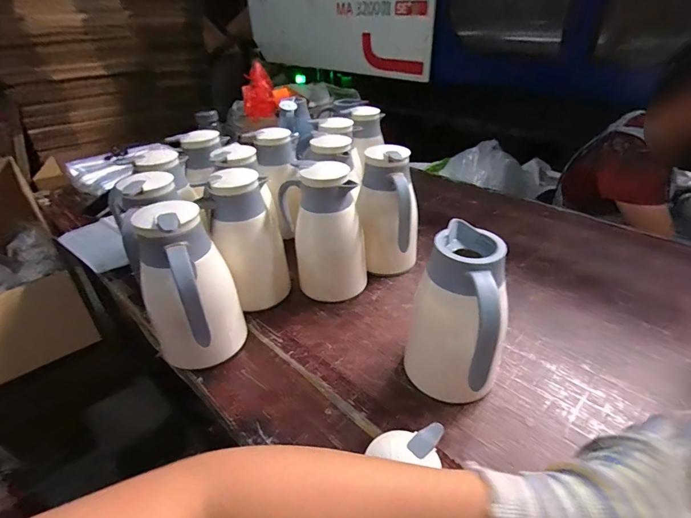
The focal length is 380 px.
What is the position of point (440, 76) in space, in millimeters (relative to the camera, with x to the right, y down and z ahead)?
(501, -961, 2011)

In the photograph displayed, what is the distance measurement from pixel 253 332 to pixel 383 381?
246 millimetres

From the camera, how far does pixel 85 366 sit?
103.6 centimetres

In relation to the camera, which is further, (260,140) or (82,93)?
(82,93)

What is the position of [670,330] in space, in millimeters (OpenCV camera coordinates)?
(572, 126, 672)

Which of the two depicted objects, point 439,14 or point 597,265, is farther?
point 439,14

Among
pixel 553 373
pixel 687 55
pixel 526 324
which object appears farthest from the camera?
pixel 687 55

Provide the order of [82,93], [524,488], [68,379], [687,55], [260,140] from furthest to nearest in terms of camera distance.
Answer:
[82,93], [687,55], [68,379], [260,140], [524,488]

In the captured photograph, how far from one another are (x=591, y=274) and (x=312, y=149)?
668 millimetres

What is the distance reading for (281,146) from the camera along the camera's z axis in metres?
0.846

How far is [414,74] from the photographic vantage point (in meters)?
1.961

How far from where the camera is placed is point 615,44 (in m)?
1.503

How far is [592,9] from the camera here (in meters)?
1.469

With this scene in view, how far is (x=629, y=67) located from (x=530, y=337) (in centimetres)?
145.9

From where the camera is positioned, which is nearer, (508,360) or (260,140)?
(508,360)

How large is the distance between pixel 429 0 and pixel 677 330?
5.768 ft

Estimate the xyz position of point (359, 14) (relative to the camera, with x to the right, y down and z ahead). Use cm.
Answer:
(7.6, -132.7, 207.1)

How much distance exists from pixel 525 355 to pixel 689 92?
117.8 cm

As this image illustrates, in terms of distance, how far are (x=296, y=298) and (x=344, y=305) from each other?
9.5 cm

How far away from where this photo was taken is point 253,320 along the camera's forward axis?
2.275 ft

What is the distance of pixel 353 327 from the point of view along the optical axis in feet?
2.237

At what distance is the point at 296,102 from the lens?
119.2cm

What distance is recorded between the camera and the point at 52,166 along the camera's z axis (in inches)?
81.36
